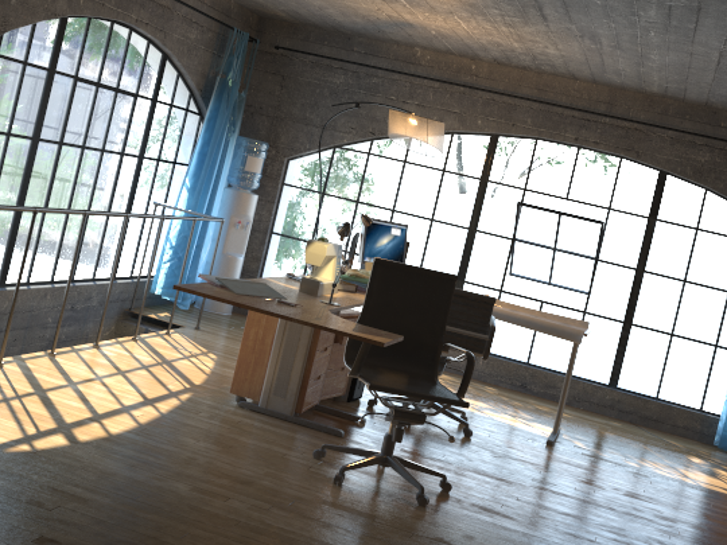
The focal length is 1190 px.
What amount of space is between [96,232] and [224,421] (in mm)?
29149

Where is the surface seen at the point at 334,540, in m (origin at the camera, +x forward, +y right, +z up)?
(4.64, -0.11, -1.02)

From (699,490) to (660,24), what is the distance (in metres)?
2.89

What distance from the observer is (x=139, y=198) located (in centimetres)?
2326

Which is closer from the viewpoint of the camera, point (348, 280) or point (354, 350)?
point (354, 350)

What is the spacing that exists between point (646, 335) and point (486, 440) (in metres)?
13.0

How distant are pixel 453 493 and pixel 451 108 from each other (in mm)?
4540

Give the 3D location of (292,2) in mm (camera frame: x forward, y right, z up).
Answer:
(8632, -521, 1996)

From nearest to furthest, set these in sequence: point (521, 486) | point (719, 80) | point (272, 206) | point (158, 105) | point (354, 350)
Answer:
point (354, 350), point (521, 486), point (719, 80), point (272, 206), point (158, 105)

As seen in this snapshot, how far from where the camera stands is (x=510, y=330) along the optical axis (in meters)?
21.6

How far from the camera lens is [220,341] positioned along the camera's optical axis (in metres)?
8.53

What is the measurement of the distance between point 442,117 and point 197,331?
8.86 ft

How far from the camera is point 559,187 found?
23.1 meters

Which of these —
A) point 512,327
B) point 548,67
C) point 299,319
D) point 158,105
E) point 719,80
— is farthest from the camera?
point 158,105

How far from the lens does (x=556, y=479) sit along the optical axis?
6.68 metres

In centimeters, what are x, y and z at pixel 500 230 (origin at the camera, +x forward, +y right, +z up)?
(2318, 265, 82)

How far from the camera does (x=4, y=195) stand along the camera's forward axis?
32.3 meters

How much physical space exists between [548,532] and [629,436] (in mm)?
3350

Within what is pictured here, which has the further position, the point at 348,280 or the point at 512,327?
the point at 512,327

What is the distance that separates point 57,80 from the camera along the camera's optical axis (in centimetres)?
3544

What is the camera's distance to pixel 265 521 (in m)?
4.66

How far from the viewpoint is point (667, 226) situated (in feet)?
69.3
